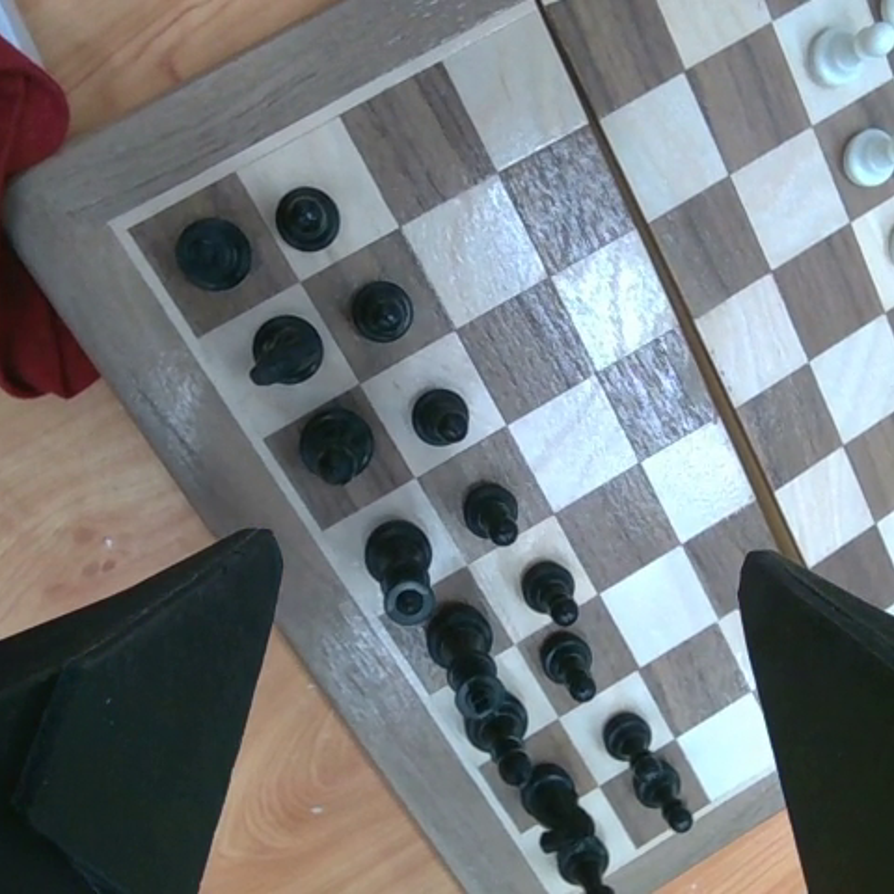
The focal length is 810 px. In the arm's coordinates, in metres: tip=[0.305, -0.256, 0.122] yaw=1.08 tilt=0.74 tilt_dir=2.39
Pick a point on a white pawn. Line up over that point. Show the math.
White pawn: pixel (839, 51)
Spot straight below the gripper: (445, 473)
Offset right in the picture ≈ 0.109 m
Offset up in the picture ≈ 0.118 m
Picture right, in the arm's axes = (cos(yaw), sin(yaw)) = (cos(1.08), sin(1.08)) = (0.471, 0.882)
Picture up, in the arm's axes = (-sin(yaw), cos(yaw)) = (-0.882, 0.471)
Move = offset right × picture right + offset up × picture up = 0.109 × (0.471, 0.882) + 0.118 × (-0.882, 0.471) = (-0.053, 0.152) m
New position = tip + move = (0.305, -0.256) + (-0.053, 0.152) = (0.252, -0.104) m
Length of the move = √((-0.053)² + 0.152²) = 0.161 m
Lined up before moving (within 0.02 m)? 0.161 ≥ 0.02, so no
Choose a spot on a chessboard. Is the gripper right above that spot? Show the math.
Chessboard: pixel (470, 252)
Spot straight below the gripper: (445, 473)
Offset right in the picture ≈ 0.006 m
Offset up in the picture ≈ 0.061 m
Picture right, in the arm's axes = (cos(yaw), sin(yaw)) = (cos(1.08), sin(1.08)) = (0.471, 0.882)
Picture up, in the arm's axes = (-sin(yaw), cos(yaw)) = (-0.882, 0.471)
Move = offset right × picture right + offset up × picture up = 0.006 × (0.471, 0.882) + 0.061 × (-0.882, 0.471) = (-0.051, 0.034) m
New position = tip + move = (0.305, -0.256) + (-0.051, 0.034) = (0.254, -0.222) m
Length of the move = √((-0.051)² + 0.034²) = 0.061 m
Lined up (within 0.02 m)? 0.061 ≥ 0.02, so no
